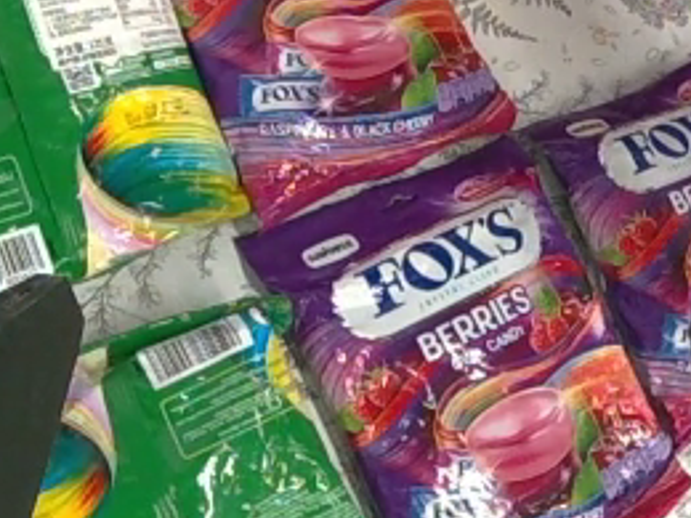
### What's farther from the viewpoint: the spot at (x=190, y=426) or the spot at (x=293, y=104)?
It would be the spot at (x=293, y=104).

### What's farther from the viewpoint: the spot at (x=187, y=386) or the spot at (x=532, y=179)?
It would be the spot at (x=532, y=179).

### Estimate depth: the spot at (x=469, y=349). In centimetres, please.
I'd estimate 40.6 cm.

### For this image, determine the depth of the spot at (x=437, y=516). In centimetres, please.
The depth is 38.8 cm.

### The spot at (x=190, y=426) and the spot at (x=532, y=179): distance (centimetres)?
Roughly 18.6 cm in a straight line.

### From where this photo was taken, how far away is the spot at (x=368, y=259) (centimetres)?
Roughly 40.7 cm.

